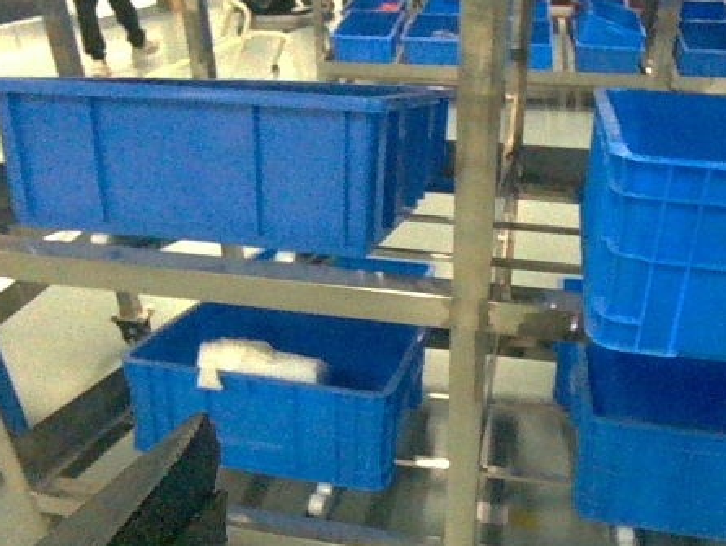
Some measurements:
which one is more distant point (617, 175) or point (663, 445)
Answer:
point (663, 445)
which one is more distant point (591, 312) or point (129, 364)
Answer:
point (129, 364)
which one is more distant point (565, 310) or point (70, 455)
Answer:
point (70, 455)
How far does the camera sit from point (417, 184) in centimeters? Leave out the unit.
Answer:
96
